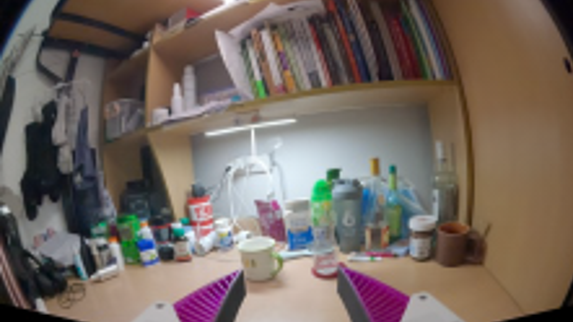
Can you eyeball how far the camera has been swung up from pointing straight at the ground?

90°.

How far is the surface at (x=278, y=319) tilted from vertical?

90°.

